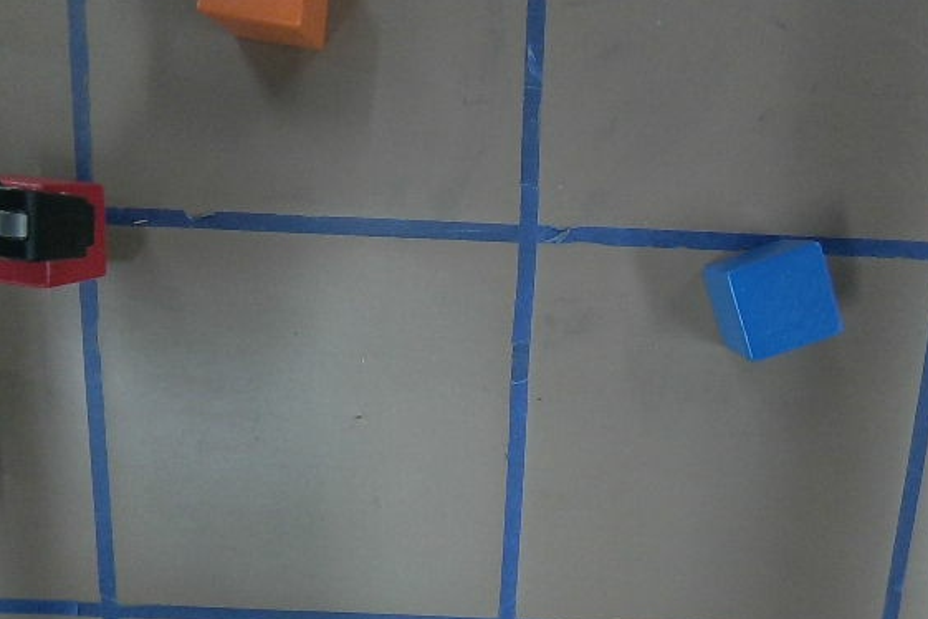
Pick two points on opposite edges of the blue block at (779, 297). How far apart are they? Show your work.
Physical size ~ 6.3 cm
Edges: (715, 319), (832, 279)
Size in pixels = sqrt((832 - 715)**2 + (319 - 279)**2) = 124 px
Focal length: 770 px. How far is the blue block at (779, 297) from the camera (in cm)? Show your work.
Distance = focal length * physical size / size in pixels = 770 * 6.3 / 124 = 39.1 cm
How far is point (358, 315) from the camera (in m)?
0.436
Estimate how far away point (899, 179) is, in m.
0.421
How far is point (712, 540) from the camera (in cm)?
46.3
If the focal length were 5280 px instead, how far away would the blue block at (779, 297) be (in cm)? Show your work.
Distance = focal length * physical size / size in pixels = 5280 * 6.3 / 124 = 268.3 cm
